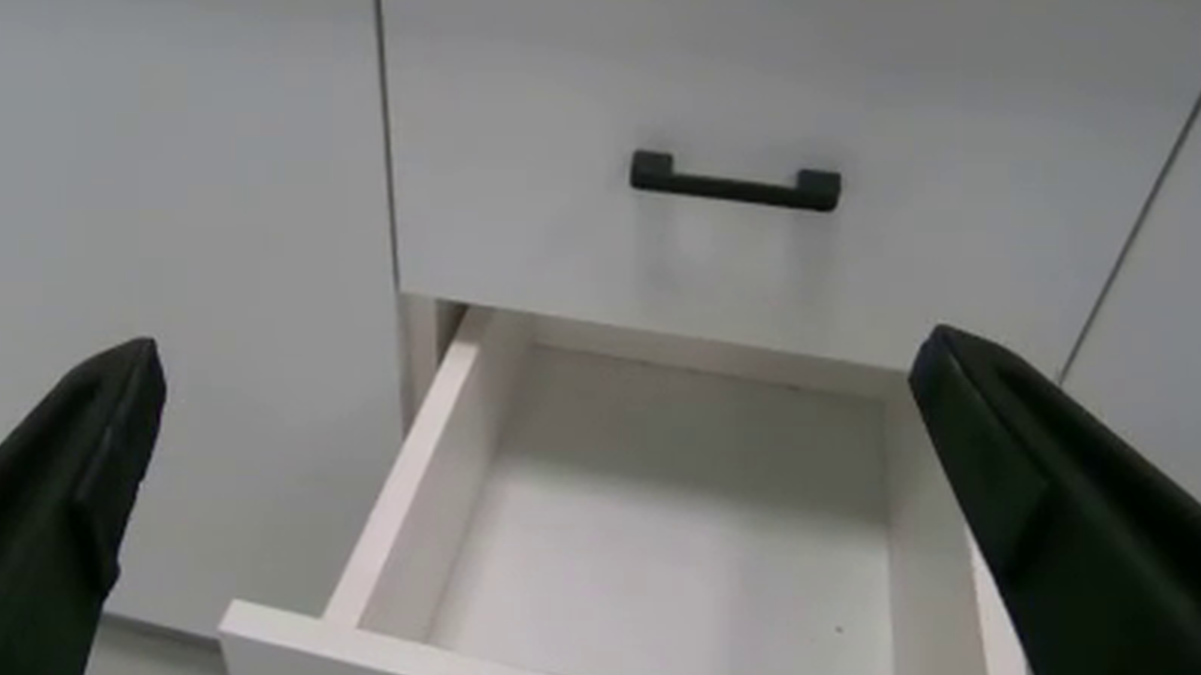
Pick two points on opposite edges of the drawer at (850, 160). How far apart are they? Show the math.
Real size ≈ 37.0 cm
Opposite edges: (392, 127), (1153, 183)
Size in pixels = sqrt((1153 - 392)^2 + (183 - 127)^2) = 763 px
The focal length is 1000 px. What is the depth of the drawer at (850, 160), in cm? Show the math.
Distance from the camera = focal length * real size / size in pixels = 1000 * 37.0 / 763 = 48.5 cm
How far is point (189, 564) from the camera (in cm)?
83.7
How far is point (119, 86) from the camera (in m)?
0.56
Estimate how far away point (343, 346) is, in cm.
64.2
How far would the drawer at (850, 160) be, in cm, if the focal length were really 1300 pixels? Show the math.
Distance from the camera = focal length * real size / size in pixels = 1300 * 37.0 / 763 = 63.0 cm
